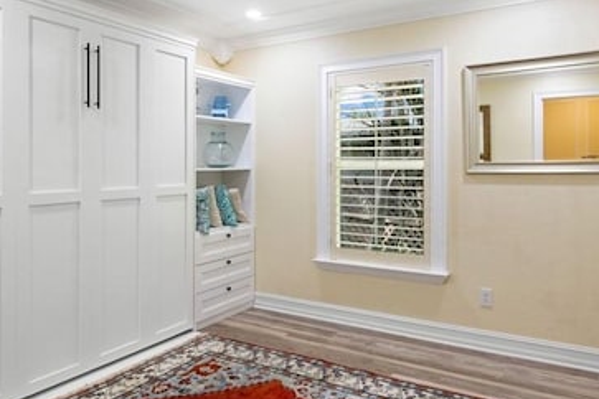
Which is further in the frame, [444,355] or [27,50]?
[444,355]

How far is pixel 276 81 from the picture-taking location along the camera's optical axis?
418 cm

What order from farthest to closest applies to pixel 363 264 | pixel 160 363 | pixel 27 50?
pixel 363 264 > pixel 160 363 > pixel 27 50

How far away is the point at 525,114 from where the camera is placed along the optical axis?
3027mm

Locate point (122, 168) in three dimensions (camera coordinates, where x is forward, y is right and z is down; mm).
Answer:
(3140, -1148, -214)

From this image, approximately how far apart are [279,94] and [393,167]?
1281 millimetres

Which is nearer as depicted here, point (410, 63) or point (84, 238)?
point (84, 238)

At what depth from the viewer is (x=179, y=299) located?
3605 mm

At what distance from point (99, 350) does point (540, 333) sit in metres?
2.88

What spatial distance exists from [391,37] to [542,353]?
2.56m

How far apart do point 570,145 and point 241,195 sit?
2812 mm

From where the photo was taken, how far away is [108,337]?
313 cm

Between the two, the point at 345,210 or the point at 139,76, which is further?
the point at 345,210

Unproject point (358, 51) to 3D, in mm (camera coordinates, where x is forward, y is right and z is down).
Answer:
(3726, 500, -1233)

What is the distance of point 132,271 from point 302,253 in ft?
4.75

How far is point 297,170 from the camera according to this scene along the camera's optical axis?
412cm

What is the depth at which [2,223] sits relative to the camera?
102 inches

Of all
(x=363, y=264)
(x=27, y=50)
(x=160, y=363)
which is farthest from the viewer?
(x=363, y=264)

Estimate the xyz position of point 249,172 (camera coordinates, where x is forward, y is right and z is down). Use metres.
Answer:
(4.37, -0.45, -0.27)

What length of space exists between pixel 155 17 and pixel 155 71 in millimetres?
828

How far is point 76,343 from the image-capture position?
2964mm

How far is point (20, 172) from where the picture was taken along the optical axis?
263 centimetres

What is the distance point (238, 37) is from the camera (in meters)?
4.33
